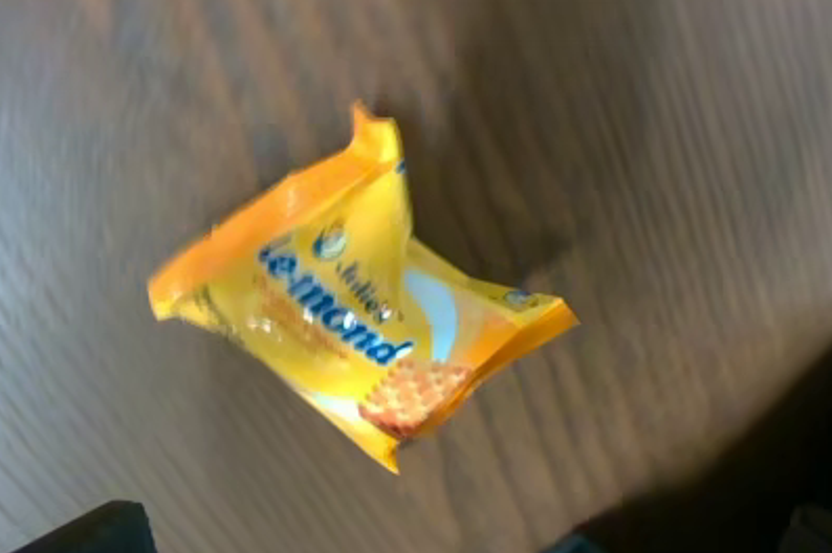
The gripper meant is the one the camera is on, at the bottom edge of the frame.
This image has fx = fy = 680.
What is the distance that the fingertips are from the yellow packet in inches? About 2.6 inches
